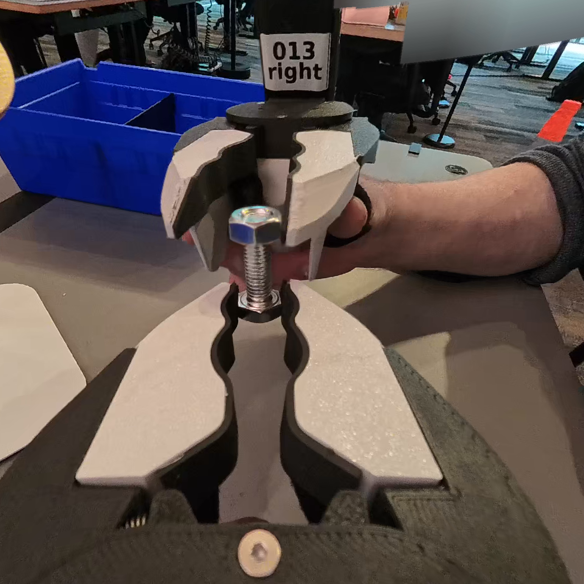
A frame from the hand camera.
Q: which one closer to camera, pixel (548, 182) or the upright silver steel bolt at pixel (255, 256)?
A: The upright silver steel bolt at pixel (255, 256).
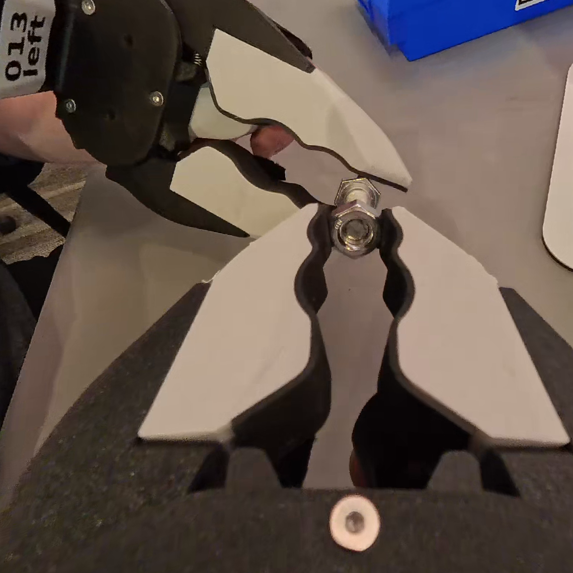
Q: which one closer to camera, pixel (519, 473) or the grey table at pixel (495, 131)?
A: Pixel (519, 473).
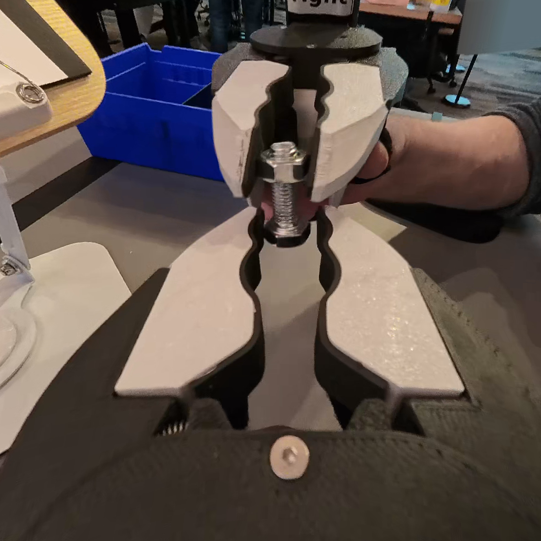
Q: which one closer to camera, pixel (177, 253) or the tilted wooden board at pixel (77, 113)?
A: The tilted wooden board at pixel (77, 113).
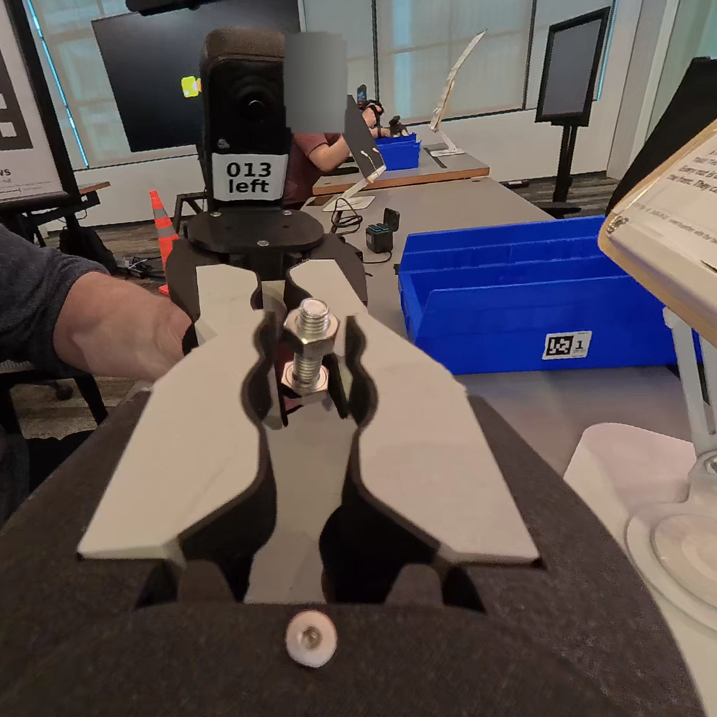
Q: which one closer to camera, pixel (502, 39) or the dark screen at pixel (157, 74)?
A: The dark screen at pixel (157, 74).
